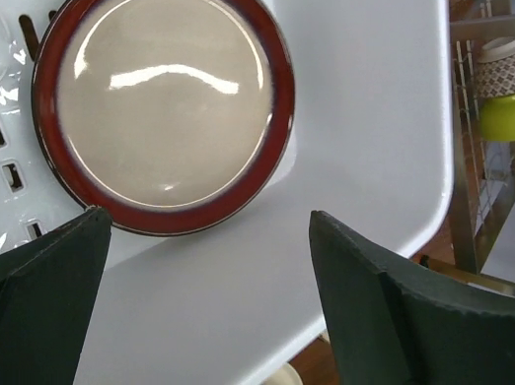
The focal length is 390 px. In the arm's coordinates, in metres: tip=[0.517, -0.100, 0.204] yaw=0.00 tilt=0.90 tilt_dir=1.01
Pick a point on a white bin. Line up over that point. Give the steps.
White bin: at (214, 306)
Going straight down, the gripper lands at: (97, 165)
Error right in the picture ≈ 0.049 m
Error up in the picture ≈ -0.086 m
Picture right, in the arm's axes = (cos(yaw), sin(yaw)) = (cos(0.00), sin(0.00)) = (1.000, 0.000)
Picture up, in the arm's axes = (-sin(yaw), cos(yaw)) = (0.000, 1.000)
Move = error right × picture right + error up × picture up = 0.049 × (1.000, 0.000) + (-0.086) × (0.000, 1.000) = (0.049, -0.086) m
Goal = tip + move = (0.517, -0.100) + (0.049, -0.086) = (0.566, -0.186) m
Length of the move = √(0.049² + (-0.086)²) = 0.099 m
Already lined up (within 0.02 m)? 0.099 ≥ 0.02, so no
